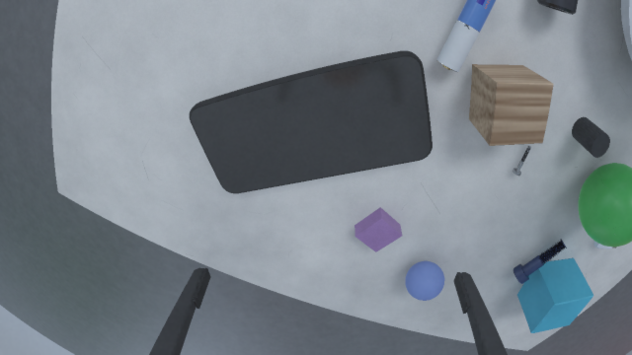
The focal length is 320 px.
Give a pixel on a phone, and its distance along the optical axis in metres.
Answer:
(317,123), 0.189 metres

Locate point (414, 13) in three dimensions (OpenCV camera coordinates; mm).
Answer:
(54, -91, 154)

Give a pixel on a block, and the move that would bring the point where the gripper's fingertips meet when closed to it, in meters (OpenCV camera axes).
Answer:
[377,230], offset (0.039, -0.001, 0.108)

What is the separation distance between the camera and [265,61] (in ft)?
0.582

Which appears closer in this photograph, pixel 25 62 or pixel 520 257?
pixel 520 257

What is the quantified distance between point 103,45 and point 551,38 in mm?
295

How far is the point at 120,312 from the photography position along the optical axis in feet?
5.653

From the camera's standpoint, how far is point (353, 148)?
7.74 inches

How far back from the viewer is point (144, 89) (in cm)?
19.1

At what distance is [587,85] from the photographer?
0.160 metres

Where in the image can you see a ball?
(425, 280)

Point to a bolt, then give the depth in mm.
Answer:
(521, 162), 194 mm

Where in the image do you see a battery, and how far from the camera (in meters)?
(464, 34), 0.145 meters

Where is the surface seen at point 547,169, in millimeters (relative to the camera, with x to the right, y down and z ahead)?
(178, -6, 200)

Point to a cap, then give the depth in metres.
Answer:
(591, 137), 0.159 metres

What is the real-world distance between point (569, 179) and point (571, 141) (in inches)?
1.48

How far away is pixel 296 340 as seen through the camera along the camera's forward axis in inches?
63.89

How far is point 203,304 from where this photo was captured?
58.65 inches

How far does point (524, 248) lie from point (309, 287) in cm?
21.0

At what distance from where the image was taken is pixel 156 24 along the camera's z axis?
165 mm

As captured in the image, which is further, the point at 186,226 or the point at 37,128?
the point at 37,128

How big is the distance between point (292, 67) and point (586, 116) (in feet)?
0.699

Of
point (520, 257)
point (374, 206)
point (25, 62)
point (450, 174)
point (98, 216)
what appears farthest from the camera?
point (98, 216)
